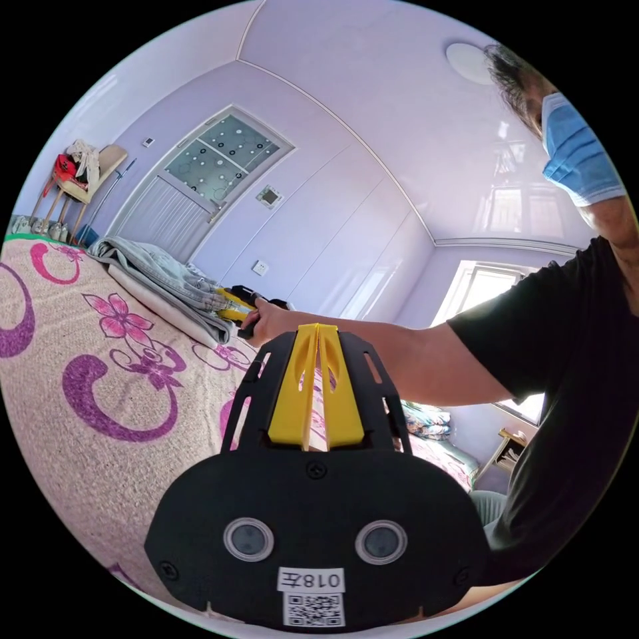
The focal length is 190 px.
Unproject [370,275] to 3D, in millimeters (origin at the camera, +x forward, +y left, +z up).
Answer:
(2299, -630, 621)

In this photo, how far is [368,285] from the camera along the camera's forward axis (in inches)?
91.52

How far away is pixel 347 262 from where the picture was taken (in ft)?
6.919

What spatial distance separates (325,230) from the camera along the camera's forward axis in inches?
74.86

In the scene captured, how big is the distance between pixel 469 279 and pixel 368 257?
152.1cm

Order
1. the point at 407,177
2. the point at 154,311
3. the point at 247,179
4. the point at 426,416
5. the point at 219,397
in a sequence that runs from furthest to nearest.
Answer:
the point at 407,177 → the point at 247,179 → the point at 426,416 → the point at 154,311 → the point at 219,397

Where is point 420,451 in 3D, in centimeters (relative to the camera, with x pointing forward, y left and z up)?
(73.9, -50.4, -64.7)

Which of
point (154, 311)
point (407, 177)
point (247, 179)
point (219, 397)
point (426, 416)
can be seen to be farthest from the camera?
point (407, 177)

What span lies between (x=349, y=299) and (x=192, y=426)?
2.177 metres

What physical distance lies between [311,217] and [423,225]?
6.475 feet

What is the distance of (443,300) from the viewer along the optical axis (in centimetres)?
224.0

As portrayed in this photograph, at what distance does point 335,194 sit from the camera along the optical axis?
182.4 centimetres

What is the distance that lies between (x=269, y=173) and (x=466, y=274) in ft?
9.416

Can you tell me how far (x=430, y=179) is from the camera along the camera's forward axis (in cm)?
169.2

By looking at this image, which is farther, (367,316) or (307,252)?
(367,316)

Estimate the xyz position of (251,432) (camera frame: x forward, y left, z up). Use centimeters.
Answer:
(6.1, 2.6, -4.1)

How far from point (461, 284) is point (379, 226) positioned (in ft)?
4.711

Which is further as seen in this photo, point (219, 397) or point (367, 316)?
point (367, 316)

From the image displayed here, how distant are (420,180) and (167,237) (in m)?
2.980

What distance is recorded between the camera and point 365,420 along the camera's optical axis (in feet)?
0.219

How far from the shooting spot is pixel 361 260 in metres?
2.183

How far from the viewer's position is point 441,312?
7.300ft

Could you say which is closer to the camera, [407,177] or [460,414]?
[460,414]
